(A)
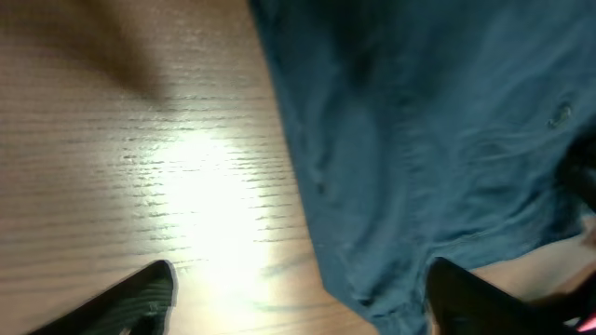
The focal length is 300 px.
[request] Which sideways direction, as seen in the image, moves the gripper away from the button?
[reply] left
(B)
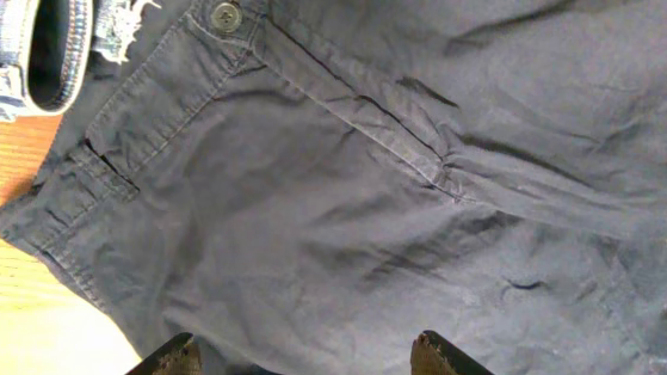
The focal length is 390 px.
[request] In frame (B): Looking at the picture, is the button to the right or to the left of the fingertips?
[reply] left
